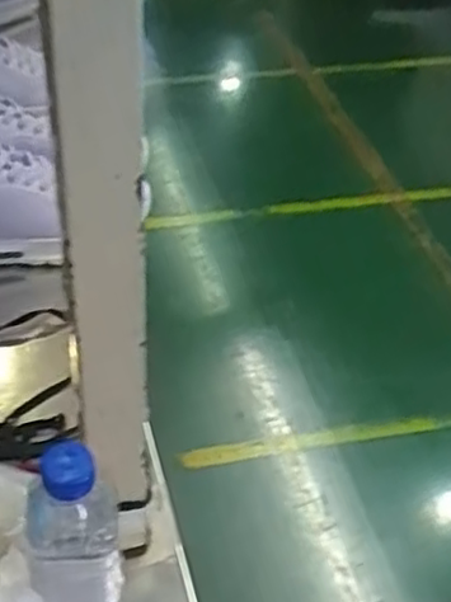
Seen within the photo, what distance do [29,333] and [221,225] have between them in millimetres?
284

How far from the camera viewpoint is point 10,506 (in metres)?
0.574

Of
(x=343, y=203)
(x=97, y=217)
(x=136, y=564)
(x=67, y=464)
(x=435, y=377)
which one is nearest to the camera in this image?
(x=97, y=217)

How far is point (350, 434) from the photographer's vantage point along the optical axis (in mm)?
734

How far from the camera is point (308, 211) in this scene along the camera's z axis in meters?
0.992

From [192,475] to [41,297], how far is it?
0.275 meters

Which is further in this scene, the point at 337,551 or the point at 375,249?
the point at 375,249

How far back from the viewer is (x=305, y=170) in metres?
1.426

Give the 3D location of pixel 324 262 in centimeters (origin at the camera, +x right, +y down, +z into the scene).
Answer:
(10.9, -4.2, 92.0)

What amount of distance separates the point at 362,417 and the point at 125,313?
362 mm

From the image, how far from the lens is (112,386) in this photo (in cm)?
49.0

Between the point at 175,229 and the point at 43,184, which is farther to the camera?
the point at 175,229

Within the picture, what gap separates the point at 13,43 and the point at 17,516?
0.618m

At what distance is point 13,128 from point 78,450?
485mm

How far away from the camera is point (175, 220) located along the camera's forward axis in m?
0.942

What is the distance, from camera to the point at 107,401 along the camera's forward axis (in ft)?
1.627

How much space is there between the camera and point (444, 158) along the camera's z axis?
5.771 feet

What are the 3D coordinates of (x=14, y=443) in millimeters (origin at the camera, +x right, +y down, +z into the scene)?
(-173, 118, 669)

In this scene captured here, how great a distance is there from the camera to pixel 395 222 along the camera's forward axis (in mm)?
974

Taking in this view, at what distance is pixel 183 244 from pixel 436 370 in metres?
0.306

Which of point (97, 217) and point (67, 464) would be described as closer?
point (97, 217)

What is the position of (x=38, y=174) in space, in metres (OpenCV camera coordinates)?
(-0.183, -0.123, 0.815)

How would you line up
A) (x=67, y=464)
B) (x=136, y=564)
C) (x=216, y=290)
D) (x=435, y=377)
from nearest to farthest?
(x=67, y=464)
(x=136, y=564)
(x=435, y=377)
(x=216, y=290)
